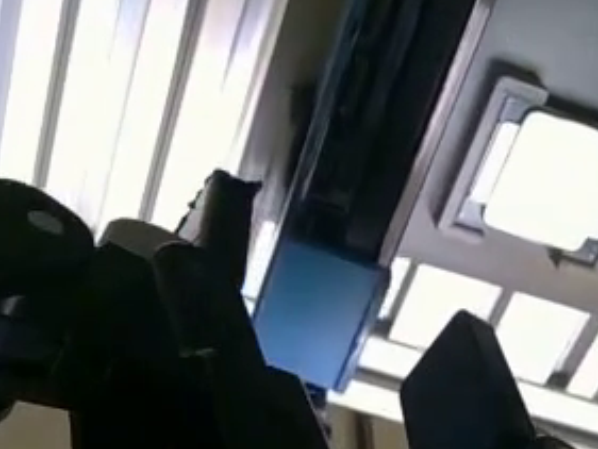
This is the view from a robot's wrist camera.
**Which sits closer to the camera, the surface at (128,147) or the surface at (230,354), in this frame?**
the surface at (230,354)

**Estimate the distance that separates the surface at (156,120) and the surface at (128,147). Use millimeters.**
15 mm

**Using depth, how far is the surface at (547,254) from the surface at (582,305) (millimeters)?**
27 mm

